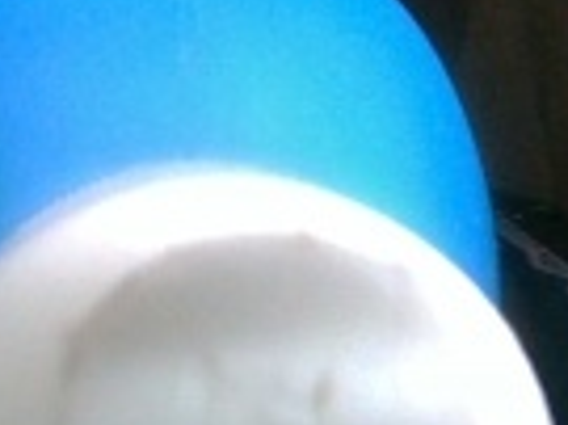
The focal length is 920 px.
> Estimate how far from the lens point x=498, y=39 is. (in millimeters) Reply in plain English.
In this image, the depth of point x=498, y=39 is roughly 106 mm.
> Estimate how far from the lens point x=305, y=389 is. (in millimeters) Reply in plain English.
In this image, the depth of point x=305, y=389 is roughly 59 mm.
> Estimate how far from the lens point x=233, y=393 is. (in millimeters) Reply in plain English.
In this image, the depth of point x=233, y=393 is roughly 58 mm.
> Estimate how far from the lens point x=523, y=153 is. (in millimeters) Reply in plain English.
In this image, the depth of point x=523, y=153 is roughly 98 mm.
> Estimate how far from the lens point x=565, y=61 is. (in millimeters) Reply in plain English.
In this image, the depth of point x=565, y=61 is roughly 99 mm.
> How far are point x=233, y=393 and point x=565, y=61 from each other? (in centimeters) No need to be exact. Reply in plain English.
The 3D distance between point x=233, y=393 and point x=565, y=61 comes to 6 cm.
